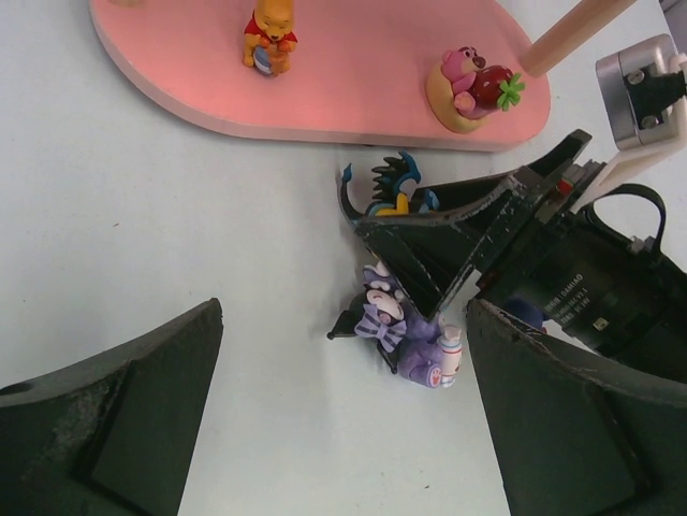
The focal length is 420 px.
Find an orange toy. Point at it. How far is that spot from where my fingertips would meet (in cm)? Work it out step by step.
Where the fingertips would meet: at (341, 311), depth ~ 14.9 cm
Orange toy: at (268, 31), depth ~ 24.2 cm
Ahead = object depth - fingertip depth = 24.2 - 14.9 = 9.3 cm
Right of the fingertips ~ -4.4 cm
Down from the fingertips ~ -15.1 cm
Straight-line distance = sqrt(ahead**2 + right**2 + down**2) = sqrt(9.3**2 + (-4.4)**2 + (-15.1)**2) = 18.3 cm
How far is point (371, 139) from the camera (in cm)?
30.5
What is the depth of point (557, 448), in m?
0.086
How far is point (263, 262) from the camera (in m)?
0.263
